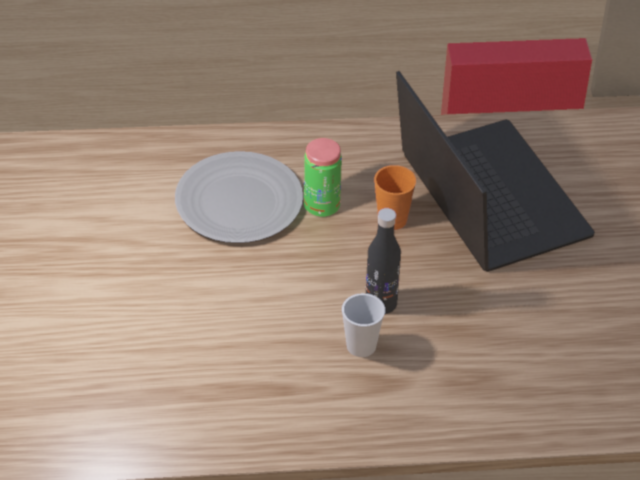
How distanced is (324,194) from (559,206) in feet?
1.509

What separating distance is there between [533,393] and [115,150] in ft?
3.245

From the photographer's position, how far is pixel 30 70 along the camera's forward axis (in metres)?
4.871

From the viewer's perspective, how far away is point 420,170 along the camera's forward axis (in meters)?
3.224

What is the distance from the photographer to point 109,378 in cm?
289.5

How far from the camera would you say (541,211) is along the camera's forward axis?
10.426 feet

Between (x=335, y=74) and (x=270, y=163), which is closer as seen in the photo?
(x=270, y=163)

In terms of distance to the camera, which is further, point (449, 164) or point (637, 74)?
point (637, 74)

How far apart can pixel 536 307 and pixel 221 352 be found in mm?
585

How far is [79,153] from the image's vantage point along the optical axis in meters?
3.285

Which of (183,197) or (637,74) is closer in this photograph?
(183,197)

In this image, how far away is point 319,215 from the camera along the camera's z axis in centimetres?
316.6

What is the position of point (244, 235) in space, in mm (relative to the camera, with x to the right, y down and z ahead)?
(-143, -9, 3119)

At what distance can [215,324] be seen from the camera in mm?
2984

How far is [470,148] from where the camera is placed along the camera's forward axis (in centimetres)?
329.4

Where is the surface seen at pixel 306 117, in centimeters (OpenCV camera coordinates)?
(-3.9, -35.3, 474.9)

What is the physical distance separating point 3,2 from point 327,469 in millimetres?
2757
